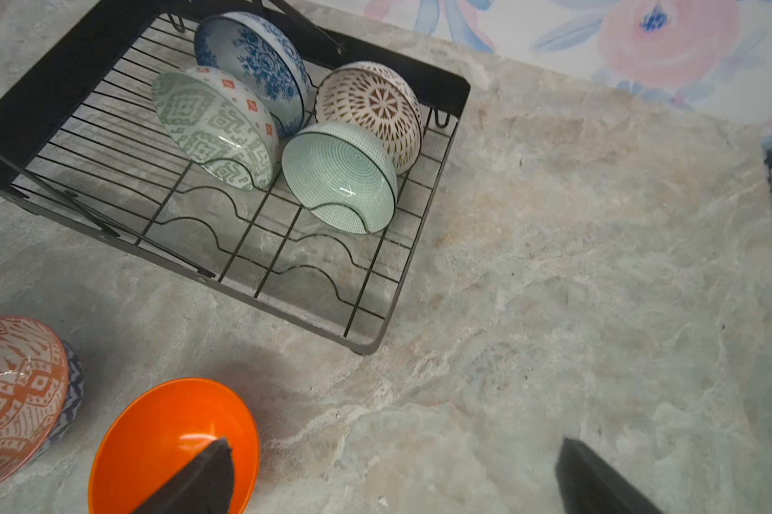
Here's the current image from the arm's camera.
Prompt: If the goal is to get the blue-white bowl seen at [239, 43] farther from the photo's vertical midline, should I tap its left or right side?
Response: Right.

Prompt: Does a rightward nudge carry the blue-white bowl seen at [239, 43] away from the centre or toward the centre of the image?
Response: Toward the centre.

